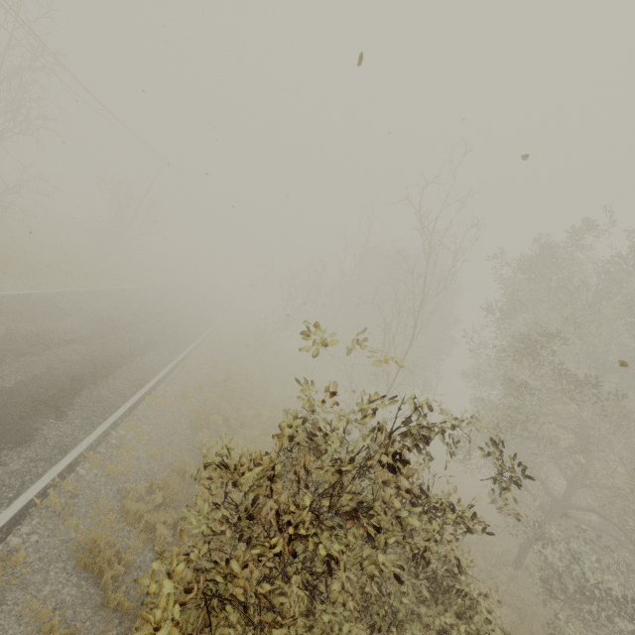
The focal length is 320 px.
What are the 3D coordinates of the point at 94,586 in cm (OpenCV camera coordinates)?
(-380, 460, 542)

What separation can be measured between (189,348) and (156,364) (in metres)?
4.55

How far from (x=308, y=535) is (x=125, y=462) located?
7.44 m

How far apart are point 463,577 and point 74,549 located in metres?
6.93

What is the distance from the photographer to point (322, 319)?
30.6 m

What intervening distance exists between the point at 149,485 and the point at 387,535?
737 cm

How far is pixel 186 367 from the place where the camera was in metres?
16.2

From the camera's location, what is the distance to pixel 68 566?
5.51 metres

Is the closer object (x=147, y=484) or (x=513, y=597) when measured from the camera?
(x=147, y=484)

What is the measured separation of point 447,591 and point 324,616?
4.42 meters

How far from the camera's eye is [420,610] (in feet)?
17.5

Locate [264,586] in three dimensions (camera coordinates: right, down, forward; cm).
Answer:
(-46, 232, 273)

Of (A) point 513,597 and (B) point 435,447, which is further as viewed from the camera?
(B) point 435,447

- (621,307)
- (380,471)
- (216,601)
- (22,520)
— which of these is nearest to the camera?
(380,471)

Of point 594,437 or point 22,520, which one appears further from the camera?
point 594,437

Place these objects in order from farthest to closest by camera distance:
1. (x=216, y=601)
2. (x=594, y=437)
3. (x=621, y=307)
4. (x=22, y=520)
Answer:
1. (x=594, y=437)
2. (x=621, y=307)
3. (x=22, y=520)
4. (x=216, y=601)

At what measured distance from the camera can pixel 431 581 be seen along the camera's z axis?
6.23 m

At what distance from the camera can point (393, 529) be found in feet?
13.8

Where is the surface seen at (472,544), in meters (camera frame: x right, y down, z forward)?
(7.28, 10.63, 14.89)

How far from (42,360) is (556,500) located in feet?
66.4

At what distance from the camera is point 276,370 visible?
24.3m
